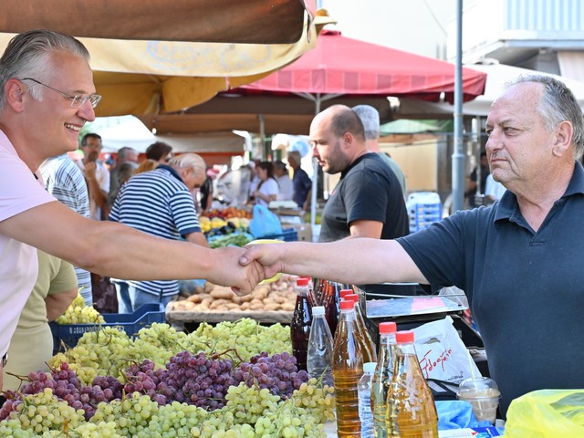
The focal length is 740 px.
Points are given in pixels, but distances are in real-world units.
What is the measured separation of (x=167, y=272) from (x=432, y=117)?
8.36 m

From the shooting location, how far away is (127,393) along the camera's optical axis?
2.44 meters

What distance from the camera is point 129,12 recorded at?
123 inches

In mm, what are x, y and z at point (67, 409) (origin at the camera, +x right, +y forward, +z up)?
(-654, 2164, -553)

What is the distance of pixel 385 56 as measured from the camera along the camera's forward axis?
843 cm

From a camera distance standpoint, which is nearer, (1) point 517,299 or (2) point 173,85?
(1) point 517,299

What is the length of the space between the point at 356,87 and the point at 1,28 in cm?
514

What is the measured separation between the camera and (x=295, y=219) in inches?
385

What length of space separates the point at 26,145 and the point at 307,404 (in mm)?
1202

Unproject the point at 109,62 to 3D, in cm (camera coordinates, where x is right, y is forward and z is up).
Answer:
(-102, 413, 87)

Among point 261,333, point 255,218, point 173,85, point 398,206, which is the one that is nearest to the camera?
point 261,333

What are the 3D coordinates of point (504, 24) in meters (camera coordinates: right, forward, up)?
(6.09, 21.38, 5.59)

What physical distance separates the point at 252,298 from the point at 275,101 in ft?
16.0

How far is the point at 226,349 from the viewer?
2752 millimetres

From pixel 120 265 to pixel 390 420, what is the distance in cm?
91

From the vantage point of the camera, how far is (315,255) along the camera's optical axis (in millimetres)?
2631

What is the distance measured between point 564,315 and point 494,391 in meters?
0.31

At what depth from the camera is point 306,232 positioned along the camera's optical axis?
865cm

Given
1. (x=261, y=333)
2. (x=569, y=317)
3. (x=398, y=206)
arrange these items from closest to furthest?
(x=569, y=317) < (x=261, y=333) < (x=398, y=206)

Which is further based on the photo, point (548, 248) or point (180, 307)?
point (180, 307)

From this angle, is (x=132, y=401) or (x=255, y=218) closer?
(x=132, y=401)

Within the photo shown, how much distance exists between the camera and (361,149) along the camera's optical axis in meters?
4.91

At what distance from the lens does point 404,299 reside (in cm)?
303
